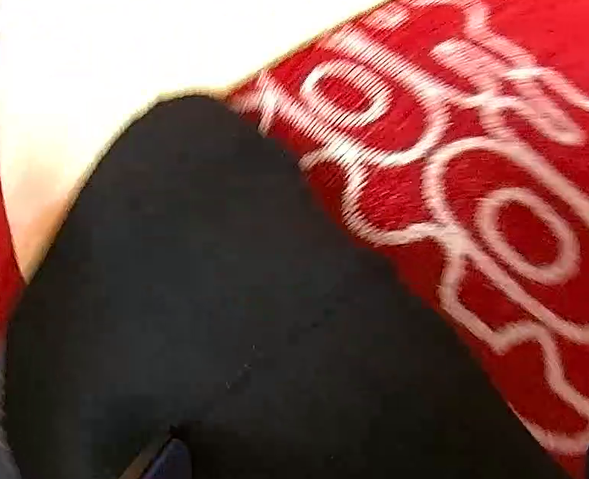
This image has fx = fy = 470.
**Question:** What's the camera depth reading for pixel (x=495, y=290)?
A) 76 millimeters B) 230 millimeters C) 132 millimeters D) 44 millimeters
**Answer:** C

**Question:** In this image, is pixel (x=391, y=45) over 90 millimeters away from the camera?
A) No B) Yes
**Answer:** B

**Question:** What's the distance to pixel (x=246, y=136) from the camera position?
A) 85 millimeters B) 150 millimeters
**Answer:** B

**Question:** How far off is pixel (x=212, y=379) from whoever took this picture?
A) 513 millimeters B) 118 millimeters C) 246 millimeters
**Answer:** B

**Question:** What is the distance between the camera and pixel (x=97, y=69)?
A) 215 millimeters B) 434 millimeters
**Answer:** A

**Question:** How far is pixel (x=235, y=2) located from pixel (x=495, y=290)?
A) 309 millimeters B) 174 millimeters
**Answer:** B

